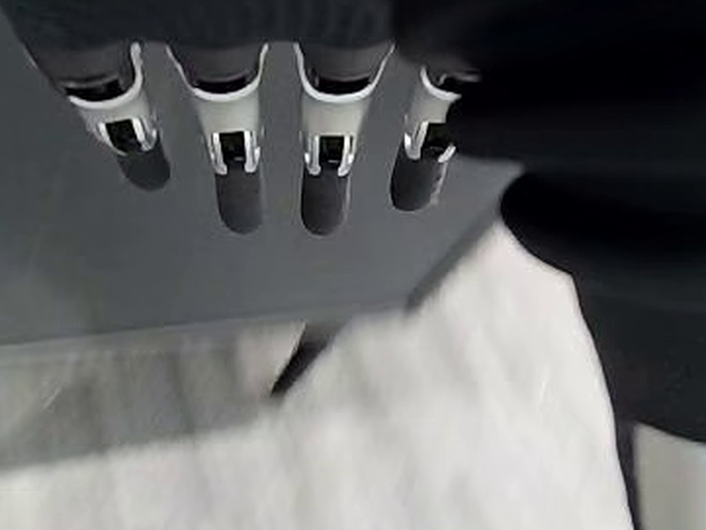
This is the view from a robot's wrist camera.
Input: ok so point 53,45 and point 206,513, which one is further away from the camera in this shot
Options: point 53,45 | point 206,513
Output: point 206,513
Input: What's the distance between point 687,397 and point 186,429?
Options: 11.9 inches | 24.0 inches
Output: 24.0 inches
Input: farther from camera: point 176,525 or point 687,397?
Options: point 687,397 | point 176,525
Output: point 176,525
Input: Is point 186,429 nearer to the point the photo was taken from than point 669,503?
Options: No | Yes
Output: No
